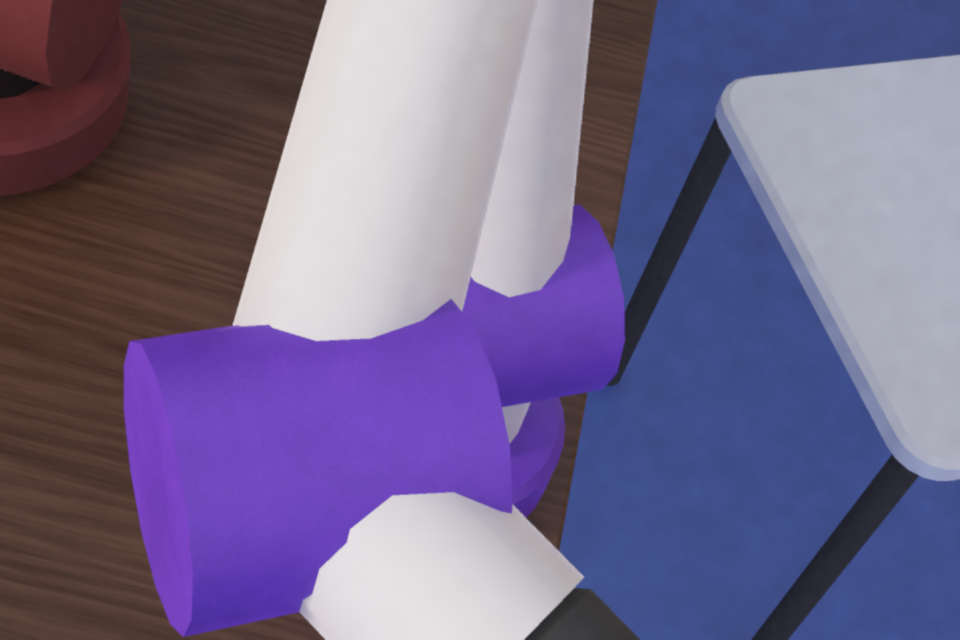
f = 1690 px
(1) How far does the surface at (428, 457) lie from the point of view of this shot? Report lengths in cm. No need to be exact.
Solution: approx. 41 cm
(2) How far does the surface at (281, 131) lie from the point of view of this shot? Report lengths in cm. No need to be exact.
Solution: approx. 82 cm
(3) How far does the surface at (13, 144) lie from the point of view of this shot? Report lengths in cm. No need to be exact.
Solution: approx. 74 cm
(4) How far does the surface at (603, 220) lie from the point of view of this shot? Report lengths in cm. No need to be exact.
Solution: approx. 83 cm
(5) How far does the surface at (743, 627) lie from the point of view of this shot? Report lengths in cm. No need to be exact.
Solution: approx. 177 cm
